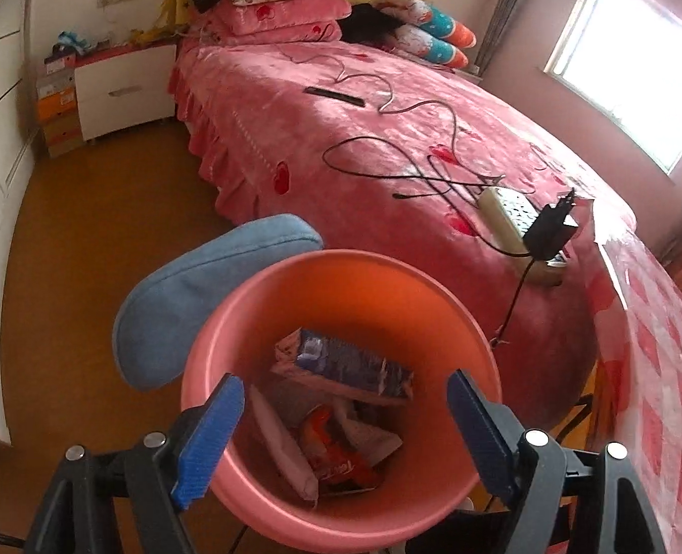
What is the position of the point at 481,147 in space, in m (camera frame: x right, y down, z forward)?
(0.341, -0.321, 0.660)

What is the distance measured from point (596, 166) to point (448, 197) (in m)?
2.617

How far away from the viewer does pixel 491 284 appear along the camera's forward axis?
12.22 inches

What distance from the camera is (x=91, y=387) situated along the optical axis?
535mm

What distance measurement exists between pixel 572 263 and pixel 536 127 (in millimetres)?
1400

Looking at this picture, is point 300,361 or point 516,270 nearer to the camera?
point 300,361

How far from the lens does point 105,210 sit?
86.9 centimetres

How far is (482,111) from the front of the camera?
95.0 centimetres

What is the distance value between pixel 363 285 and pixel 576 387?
29.4cm

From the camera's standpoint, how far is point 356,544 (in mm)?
116

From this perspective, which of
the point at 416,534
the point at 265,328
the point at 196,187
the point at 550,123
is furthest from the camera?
the point at 550,123

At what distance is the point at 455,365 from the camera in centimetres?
24.7

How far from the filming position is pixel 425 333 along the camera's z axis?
0.880 feet

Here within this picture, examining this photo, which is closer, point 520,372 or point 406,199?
point 520,372

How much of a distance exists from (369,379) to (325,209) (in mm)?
255

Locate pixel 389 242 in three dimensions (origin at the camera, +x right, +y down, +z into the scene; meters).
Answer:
(0.058, -0.042, 0.370)

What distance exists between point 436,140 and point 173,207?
85.1cm

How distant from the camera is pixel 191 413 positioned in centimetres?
8.2

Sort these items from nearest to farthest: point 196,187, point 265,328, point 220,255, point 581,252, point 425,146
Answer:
point 265,328, point 220,255, point 581,252, point 425,146, point 196,187

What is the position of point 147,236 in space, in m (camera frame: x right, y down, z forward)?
(-0.612, -0.137, 0.843)

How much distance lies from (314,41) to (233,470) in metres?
1.685

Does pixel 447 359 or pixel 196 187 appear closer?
pixel 447 359

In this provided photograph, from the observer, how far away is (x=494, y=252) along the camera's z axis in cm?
33.9
